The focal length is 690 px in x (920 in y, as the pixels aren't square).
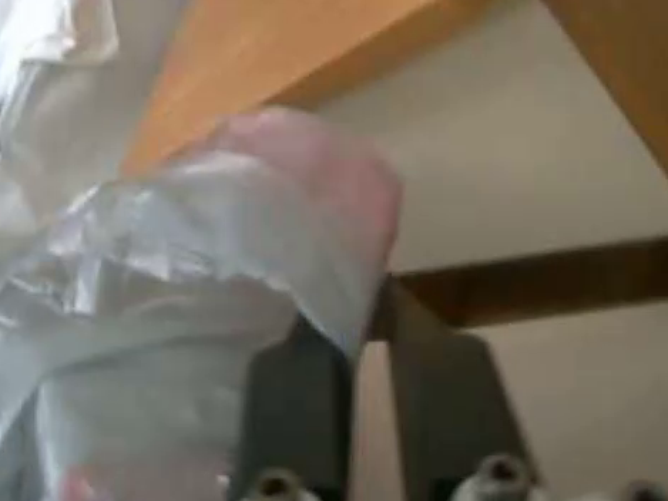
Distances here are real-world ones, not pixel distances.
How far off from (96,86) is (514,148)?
419mm

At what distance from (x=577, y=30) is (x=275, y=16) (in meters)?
0.18

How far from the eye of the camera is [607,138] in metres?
0.31

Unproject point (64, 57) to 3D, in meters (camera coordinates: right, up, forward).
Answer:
(-0.238, 0.128, 0.606)

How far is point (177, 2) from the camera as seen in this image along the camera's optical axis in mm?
671

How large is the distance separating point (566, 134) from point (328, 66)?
4.36 inches

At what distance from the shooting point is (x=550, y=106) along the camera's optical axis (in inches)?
12.18

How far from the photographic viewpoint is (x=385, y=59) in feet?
0.95

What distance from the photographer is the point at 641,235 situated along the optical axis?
1.164 feet

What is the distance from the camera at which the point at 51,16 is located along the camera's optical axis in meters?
0.61

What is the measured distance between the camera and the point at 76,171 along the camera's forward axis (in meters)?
0.61

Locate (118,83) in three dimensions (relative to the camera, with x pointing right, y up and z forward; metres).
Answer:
(-0.197, 0.115, 0.630)

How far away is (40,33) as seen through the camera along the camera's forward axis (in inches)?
24.02

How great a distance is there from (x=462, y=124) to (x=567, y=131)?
0.161 ft

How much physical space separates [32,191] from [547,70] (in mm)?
455

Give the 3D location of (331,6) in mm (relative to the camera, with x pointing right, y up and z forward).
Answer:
(-1, 88, 334)

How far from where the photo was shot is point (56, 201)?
1.955ft
